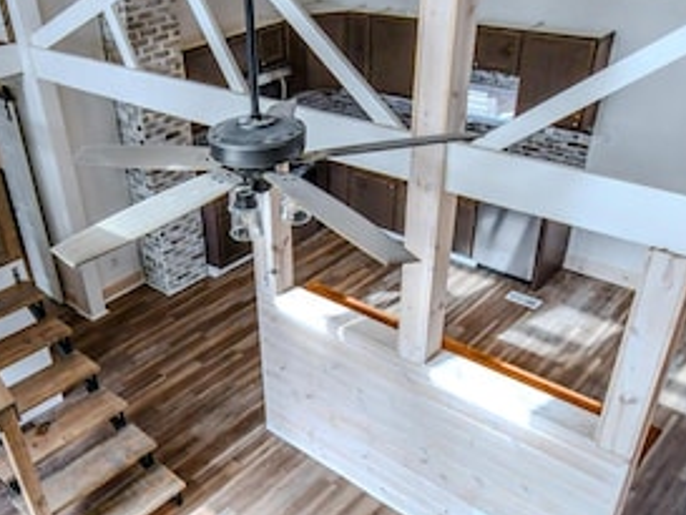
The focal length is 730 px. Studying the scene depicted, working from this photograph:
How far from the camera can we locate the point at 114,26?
4779 millimetres

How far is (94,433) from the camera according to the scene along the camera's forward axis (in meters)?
4.69

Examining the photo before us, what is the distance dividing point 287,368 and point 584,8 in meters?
3.75

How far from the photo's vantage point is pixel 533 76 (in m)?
6.30

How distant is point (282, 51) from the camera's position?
726 cm

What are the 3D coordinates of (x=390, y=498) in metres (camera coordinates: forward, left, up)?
(4.63, -0.29, -1.54)

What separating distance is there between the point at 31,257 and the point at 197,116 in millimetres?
3528

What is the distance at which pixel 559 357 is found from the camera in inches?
242

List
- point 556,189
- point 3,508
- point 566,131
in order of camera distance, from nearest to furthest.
1. point 556,189
2. point 3,508
3. point 566,131

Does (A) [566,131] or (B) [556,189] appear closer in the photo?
(B) [556,189]

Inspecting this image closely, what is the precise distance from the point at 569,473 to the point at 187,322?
12.3 feet

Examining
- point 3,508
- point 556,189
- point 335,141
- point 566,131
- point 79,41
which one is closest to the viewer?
point 556,189

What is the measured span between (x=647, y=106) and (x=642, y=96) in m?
0.09

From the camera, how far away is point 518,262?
275 inches

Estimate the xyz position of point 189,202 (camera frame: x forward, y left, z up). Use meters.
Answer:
(2.18, 0.47, 0.16)

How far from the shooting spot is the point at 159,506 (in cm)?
451

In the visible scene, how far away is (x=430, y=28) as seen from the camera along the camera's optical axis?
2952 millimetres

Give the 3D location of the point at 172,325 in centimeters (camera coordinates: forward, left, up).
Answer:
(637, 154, -61)

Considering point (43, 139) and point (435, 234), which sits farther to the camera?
point (43, 139)

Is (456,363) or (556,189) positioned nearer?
(556,189)

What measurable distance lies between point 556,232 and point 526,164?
402 cm

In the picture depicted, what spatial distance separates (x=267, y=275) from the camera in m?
4.61

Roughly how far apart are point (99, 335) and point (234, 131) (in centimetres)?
489
